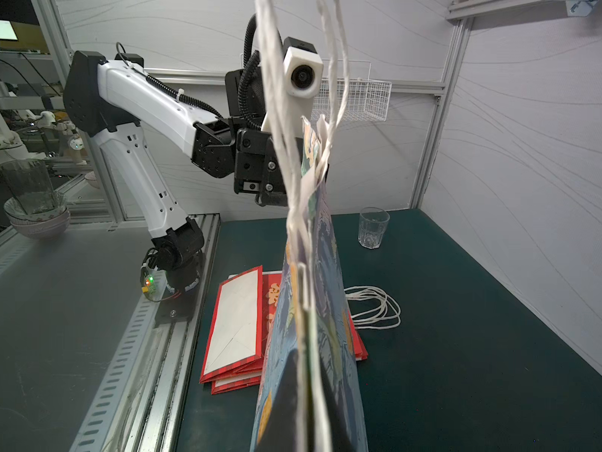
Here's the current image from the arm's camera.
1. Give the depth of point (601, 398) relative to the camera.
From where the picture was taken, point (601, 398) is about 0.446 m away.
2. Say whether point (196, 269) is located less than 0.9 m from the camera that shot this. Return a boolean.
true
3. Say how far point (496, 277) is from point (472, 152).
Measured point to point, point (496, 277) and point (472, 152) are 0.336 m apart.
